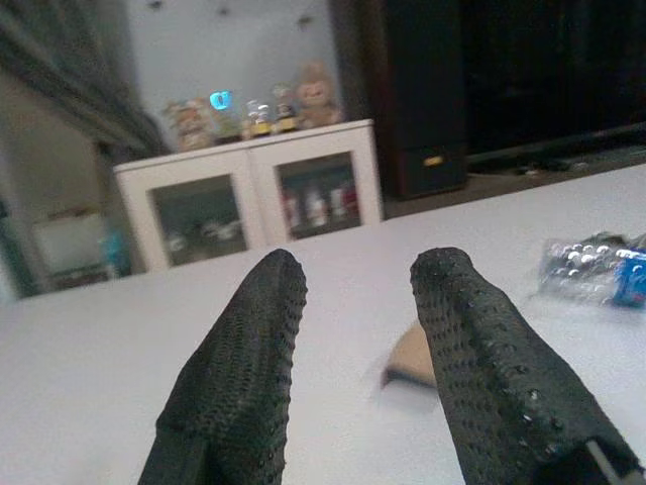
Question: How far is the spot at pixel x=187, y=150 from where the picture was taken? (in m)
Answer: Its depth is about 1.252m.

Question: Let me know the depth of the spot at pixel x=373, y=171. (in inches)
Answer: Approximately 45.8in.

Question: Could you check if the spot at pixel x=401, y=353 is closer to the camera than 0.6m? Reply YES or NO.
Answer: YES

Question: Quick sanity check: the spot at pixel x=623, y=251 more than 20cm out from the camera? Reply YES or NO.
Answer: YES

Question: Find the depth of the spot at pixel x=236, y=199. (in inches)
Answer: Close to 43.5in.

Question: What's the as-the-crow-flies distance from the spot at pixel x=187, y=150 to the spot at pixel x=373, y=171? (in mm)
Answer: The distance is about 569mm.

